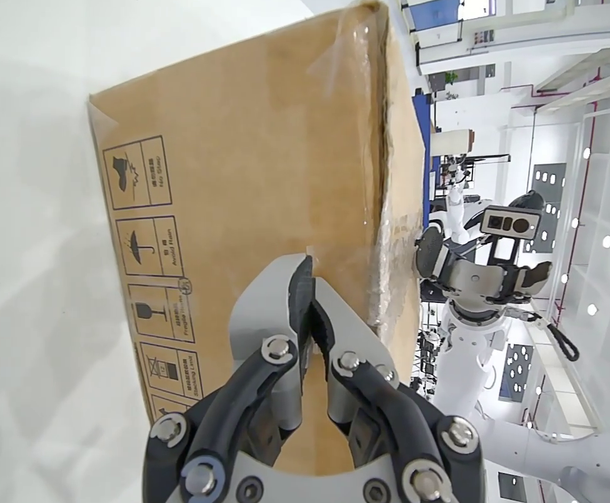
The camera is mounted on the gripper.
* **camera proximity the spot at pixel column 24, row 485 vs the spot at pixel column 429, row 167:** spot at pixel column 24, row 485
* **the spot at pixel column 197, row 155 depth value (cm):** 14.1
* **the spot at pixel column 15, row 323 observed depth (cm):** 13.1
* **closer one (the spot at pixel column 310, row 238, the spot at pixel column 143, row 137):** spot at pixel column 310, row 238
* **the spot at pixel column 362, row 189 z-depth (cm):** 11.5
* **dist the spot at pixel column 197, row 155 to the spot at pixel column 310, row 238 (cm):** 6.6
